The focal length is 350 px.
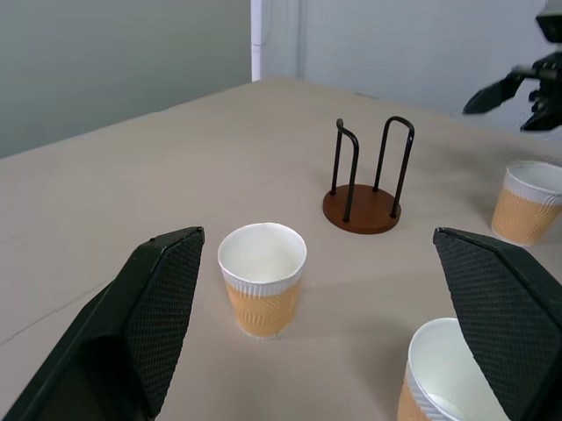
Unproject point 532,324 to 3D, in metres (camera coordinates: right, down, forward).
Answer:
(0.047, 0.021, 0.064)

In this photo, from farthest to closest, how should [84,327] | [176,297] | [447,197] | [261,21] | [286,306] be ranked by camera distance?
1. [261,21]
2. [447,197]
3. [286,306]
4. [176,297]
5. [84,327]

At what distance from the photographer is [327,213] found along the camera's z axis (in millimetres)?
455

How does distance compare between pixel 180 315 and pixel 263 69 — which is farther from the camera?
pixel 263 69

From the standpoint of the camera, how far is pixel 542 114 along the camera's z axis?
1.171 ft

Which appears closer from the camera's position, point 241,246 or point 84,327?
point 84,327

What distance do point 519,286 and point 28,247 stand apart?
0.506 metres

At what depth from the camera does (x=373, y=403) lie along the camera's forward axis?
0.266 m

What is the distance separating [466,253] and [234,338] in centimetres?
26.9

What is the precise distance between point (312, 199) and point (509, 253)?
1.365 ft

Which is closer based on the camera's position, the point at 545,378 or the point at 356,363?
the point at 545,378

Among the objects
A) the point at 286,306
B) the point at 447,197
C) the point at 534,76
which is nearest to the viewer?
the point at 286,306

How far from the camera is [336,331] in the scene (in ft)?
1.053

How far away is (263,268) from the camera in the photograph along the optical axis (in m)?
0.311

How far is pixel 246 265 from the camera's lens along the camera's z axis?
0.306 m

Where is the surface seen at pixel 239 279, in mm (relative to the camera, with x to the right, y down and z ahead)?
(-30, 50, 255)

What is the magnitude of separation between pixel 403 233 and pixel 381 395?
0.691 ft

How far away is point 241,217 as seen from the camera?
0.462 m

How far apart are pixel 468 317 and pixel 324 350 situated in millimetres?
239

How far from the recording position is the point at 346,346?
307 millimetres

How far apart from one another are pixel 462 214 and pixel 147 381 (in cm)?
47.5

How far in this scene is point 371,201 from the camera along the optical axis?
0.472 metres

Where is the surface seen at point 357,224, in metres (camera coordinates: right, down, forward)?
(0.096, 0.015, 0.432)
